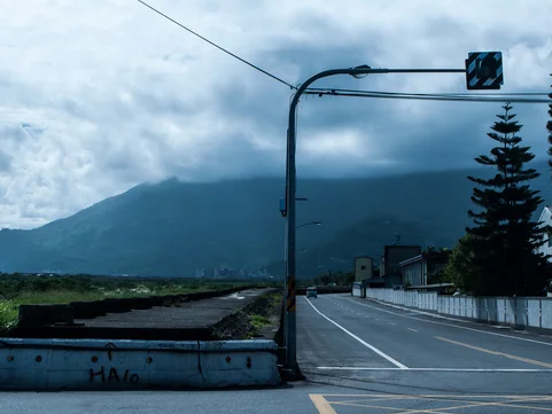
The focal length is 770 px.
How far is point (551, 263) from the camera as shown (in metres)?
64.6

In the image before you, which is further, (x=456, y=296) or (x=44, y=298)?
(x=456, y=296)

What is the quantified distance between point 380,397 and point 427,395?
0.92 m

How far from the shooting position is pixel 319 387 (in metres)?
14.0

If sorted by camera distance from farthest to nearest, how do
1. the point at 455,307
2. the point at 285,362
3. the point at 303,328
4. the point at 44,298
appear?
the point at 455,307 → the point at 303,328 → the point at 44,298 → the point at 285,362

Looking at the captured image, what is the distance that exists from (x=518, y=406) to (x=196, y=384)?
17.3 ft

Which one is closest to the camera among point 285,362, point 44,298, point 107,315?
point 285,362

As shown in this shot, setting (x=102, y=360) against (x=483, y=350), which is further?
(x=483, y=350)

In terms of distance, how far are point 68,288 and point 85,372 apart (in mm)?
36578

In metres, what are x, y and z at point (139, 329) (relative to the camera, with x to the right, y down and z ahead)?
(-2.58, 2.32, 14.48)

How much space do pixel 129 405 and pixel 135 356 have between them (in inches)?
93.2

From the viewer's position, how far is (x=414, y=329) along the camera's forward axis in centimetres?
3717

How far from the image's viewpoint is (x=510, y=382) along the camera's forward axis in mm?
14947

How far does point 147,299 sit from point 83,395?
18.9 metres

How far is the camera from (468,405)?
1135cm

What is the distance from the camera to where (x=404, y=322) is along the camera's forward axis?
45558 mm

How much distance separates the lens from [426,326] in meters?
41.7

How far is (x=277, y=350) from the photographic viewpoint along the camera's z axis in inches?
563

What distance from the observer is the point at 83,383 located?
12799 millimetres

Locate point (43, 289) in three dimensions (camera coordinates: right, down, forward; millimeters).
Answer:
(-13006, 4613, 42782)

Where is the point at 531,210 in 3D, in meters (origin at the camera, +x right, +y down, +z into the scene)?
(21.48, 0.29, 64.59)

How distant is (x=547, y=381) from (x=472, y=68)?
252 inches

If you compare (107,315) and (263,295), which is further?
(263,295)
